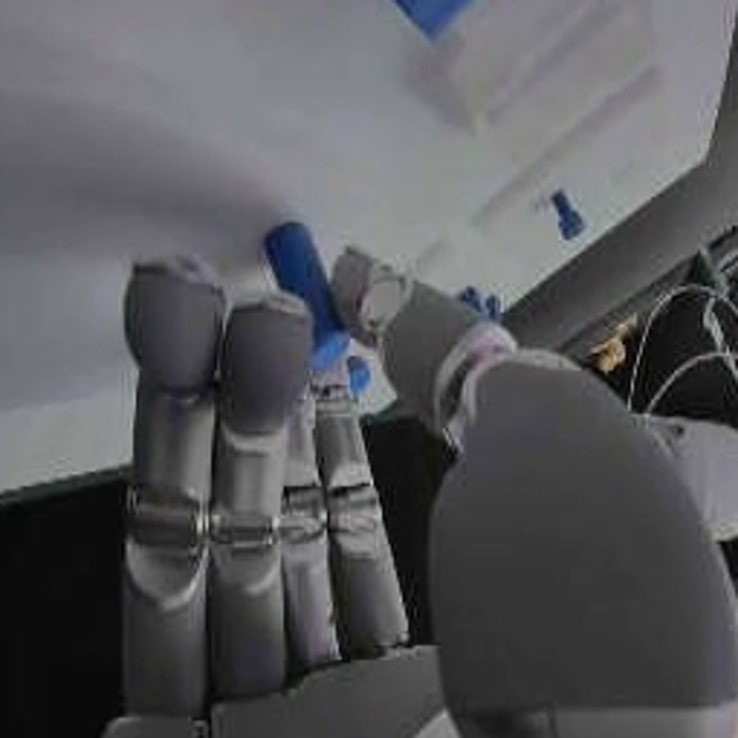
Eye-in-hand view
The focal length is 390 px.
Question: As seen in the photo, which lies farther from the camera: the spot at pixel (259, 117) or the spot at pixel (505, 169)?
Answer: spot at pixel (505, 169)

Question: Estimate how far the spot at pixel (395, 143) lies from the spot at pixel (111, 212) in the physical scene. Measure in inches. Just the number.
Answer: 3.6

Question: How far back from the lens is the spot at pixel (525, 62) (inches)? Just the number.
Answer: 4.5

Question: Farther one, the spot at pixel (111, 212) or the spot at pixel (383, 250)?
Answer: spot at pixel (383, 250)

Question: Hey, which is nearer the camera, the spot at pixel (290, 85) or the spot at pixel (395, 143)?
Answer: spot at pixel (290, 85)

